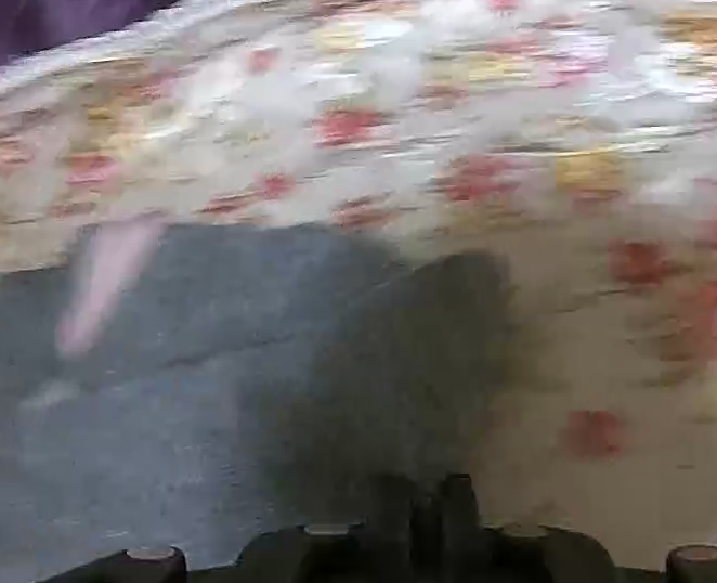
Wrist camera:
Determine the distance from the sweater @ (39, 420) to point (399, 48). A rough figure will do. Approximately 18 cm.
Pick the farther one: point (714, 130) or point (122, 56). Point (122, 56).
Give the depth of the sweater @ (39, 420) relative to the camera. A rough figure will do. Approximately 21 cm.
Give me the range from the camera to point (513, 413). A rough figure will do. Approximately 17 cm.
Calculate the distance from point (408, 151) to point (714, 130). A rough figure will do. Approximately 9 cm.
How far from the camera would you say point (408, 151) is? A rough figure will do. Approximately 25 cm.
Work out how far point (559, 512) is from the camera's viewpoint. A rough figure will do. Approximately 15 cm.
Which object has the greater depth, point (399, 48) or point (385, 211)? Point (399, 48).
